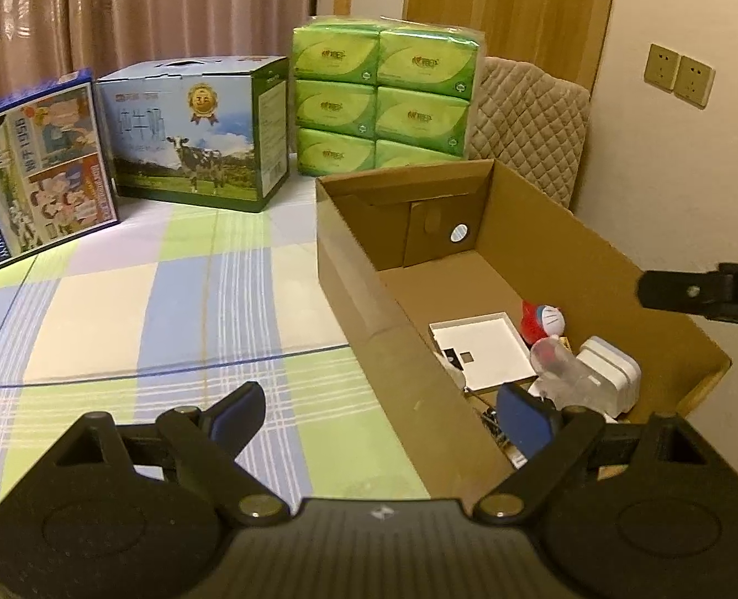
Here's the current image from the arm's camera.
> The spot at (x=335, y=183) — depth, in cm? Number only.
37.2
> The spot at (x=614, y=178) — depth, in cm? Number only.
79.5
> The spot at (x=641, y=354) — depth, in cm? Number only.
30.2
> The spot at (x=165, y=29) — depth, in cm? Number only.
105.2
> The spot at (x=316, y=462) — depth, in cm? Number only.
29.9
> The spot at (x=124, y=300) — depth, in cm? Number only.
41.0
